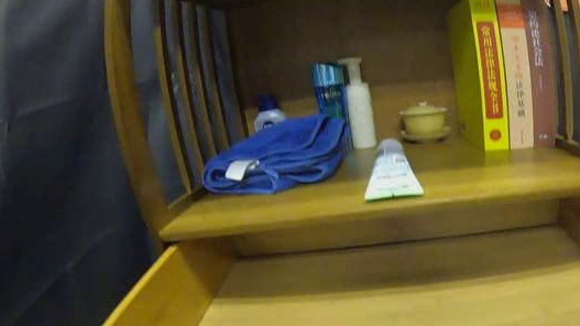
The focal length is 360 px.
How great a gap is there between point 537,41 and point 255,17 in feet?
1.699

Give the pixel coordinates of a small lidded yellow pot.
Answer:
[424,120]

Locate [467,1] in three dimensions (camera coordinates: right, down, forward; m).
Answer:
(0.235, -0.293, 0.445)

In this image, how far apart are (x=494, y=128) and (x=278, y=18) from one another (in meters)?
0.473

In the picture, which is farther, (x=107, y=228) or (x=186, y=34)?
(x=107, y=228)

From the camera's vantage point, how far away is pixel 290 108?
710 millimetres

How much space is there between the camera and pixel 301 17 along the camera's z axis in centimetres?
66.3

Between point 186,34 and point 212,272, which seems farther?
point 186,34

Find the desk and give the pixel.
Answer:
(447, 184)

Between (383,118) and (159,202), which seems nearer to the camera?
(159,202)

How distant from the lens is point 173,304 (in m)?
0.375

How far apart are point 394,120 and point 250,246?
374 mm

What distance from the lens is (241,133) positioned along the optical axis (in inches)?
28.26

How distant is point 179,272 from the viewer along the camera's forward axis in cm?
40.8

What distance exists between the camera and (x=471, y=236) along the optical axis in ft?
1.441

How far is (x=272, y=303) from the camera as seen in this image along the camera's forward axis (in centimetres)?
40.9

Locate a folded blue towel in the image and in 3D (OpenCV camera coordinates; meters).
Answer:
(276,156), at (-0.018, -0.010, 0.482)

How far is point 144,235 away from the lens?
974 millimetres

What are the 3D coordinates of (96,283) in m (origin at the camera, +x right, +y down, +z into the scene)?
(-0.518, 0.304, 0.774)

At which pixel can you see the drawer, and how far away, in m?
(403, 300), 0.350 m

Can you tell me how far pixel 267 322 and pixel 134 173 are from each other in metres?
0.254

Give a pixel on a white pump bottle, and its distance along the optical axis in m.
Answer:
(359, 105), 0.630 m
